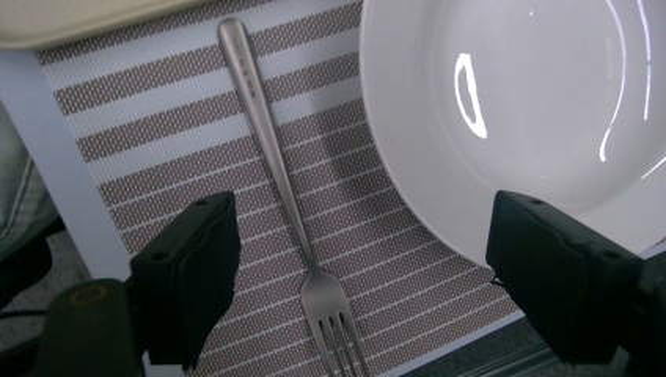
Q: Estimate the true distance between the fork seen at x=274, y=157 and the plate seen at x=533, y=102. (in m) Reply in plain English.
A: It's about 0.145 m.
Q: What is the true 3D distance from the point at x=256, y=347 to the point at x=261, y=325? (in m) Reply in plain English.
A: About 0.013 m.
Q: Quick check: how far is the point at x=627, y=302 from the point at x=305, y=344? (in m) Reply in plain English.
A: I get 0.160 m.
